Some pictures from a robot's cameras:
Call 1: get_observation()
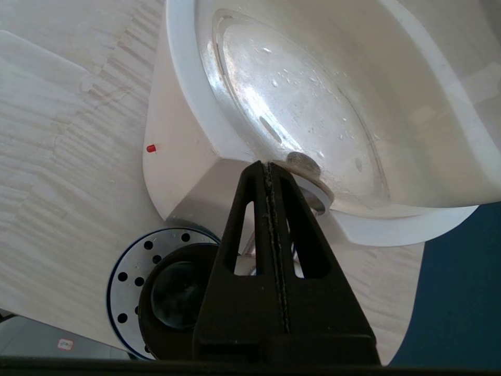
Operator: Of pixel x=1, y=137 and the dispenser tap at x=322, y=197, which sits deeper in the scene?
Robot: Pixel x=1, y=137.
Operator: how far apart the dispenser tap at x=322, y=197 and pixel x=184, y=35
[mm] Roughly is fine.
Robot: Around 89 mm, point to point.
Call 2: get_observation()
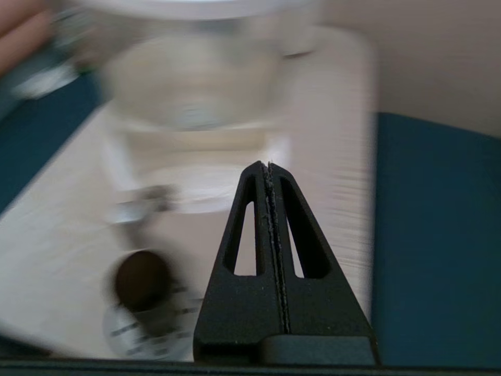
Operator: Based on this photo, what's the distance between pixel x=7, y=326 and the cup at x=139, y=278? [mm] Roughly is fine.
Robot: It's about 272 mm.
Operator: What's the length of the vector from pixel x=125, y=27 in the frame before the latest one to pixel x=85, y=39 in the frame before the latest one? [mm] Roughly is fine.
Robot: It's about 47 mm.
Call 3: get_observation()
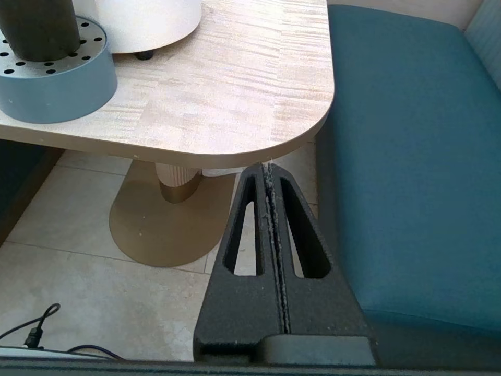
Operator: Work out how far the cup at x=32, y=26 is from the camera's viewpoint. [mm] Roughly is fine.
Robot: It's about 265 mm away.
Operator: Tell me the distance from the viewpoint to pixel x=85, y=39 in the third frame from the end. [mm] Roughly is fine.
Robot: Estimated at 359 mm.
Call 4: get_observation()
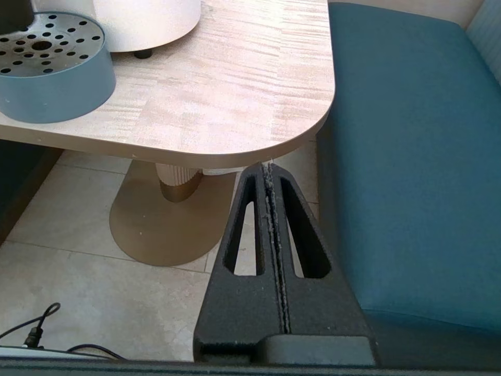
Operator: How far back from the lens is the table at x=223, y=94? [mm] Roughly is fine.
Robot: 347 mm, roughly.
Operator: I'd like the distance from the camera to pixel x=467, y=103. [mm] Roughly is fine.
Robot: About 852 mm.
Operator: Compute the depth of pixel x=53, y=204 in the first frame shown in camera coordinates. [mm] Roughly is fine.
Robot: The depth is 313 mm.
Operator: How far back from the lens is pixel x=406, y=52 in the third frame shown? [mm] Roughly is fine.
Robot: Maybe 1007 mm.
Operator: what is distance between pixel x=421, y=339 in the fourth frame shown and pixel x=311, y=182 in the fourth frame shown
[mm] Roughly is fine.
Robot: Around 721 mm, point to point.
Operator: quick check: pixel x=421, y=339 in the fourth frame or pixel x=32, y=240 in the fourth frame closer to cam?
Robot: That's pixel x=421, y=339 in the fourth frame.
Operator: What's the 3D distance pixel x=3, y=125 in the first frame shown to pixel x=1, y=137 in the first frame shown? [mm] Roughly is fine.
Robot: approx 13 mm
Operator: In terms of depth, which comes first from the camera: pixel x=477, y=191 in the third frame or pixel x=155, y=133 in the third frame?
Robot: It's pixel x=155, y=133 in the third frame.
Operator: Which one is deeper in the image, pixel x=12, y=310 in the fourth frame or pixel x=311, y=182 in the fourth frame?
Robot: It's pixel x=311, y=182 in the fourth frame.
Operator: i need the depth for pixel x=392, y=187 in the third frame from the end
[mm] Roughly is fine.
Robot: Around 1070 mm.
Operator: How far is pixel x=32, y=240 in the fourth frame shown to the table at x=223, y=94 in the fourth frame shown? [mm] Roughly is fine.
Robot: Best guess: 904 mm.
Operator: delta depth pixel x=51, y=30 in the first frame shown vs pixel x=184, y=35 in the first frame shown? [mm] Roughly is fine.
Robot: Pixel x=51, y=30 in the first frame shown is farther by 209 mm.
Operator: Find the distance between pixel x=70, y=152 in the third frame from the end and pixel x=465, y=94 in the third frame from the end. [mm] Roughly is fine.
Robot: Somewhere around 1311 mm.
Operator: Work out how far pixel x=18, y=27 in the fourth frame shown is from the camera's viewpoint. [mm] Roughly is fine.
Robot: It's 259 mm away.
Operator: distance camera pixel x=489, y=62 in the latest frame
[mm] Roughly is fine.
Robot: Roughly 1035 mm from the viewpoint.
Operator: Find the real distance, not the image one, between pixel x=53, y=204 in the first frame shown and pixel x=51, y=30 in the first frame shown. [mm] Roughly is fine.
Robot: My estimate is 191 mm.
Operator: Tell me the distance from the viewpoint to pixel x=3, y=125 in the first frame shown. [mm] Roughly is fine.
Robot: Approximately 312 mm.
